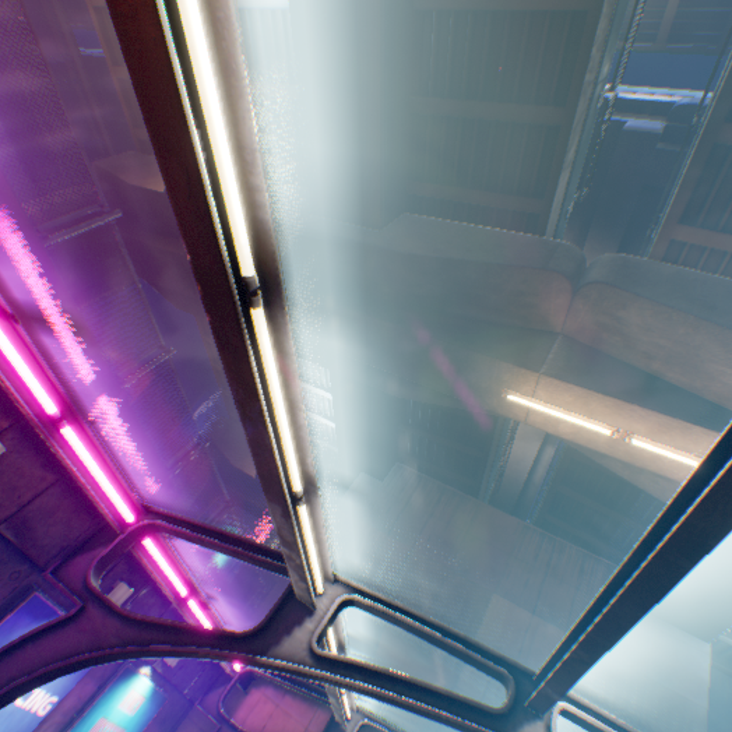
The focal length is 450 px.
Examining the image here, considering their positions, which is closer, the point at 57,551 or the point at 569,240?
the point at 57,551

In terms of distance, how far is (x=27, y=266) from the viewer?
5.39m

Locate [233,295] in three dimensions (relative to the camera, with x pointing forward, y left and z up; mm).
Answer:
(2647, 772, 405)

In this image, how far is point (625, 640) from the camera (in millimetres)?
12936

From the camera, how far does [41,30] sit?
2214cm

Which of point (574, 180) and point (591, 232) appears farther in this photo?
point (591, 232)

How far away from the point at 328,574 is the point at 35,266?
5287 mm

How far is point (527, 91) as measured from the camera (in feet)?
30.7

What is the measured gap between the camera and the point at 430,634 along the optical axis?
5.35 metres

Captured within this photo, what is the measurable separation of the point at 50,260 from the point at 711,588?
16139mm

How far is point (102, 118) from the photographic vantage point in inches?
979

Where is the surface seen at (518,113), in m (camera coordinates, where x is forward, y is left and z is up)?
(9.30, -3.10, 5.07)

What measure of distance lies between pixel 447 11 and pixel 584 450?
389 inches

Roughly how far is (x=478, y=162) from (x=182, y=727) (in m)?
16.3

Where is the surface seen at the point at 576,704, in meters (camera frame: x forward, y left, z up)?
(4.81, -2.36, -3.80)

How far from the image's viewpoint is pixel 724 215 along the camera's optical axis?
861 centimetres

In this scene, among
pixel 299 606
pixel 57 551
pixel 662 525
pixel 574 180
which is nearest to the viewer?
pixel 662 525

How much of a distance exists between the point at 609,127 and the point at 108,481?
24.4 meters

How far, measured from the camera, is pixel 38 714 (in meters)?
7.35

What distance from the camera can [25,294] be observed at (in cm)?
547

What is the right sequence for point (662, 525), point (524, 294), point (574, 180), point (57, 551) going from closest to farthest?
point (662, 525)
point (57, 551)
point (524, 294)
point (574, 180)

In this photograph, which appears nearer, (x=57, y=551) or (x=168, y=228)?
(x=57, y=551)

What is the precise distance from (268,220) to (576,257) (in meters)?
8.93
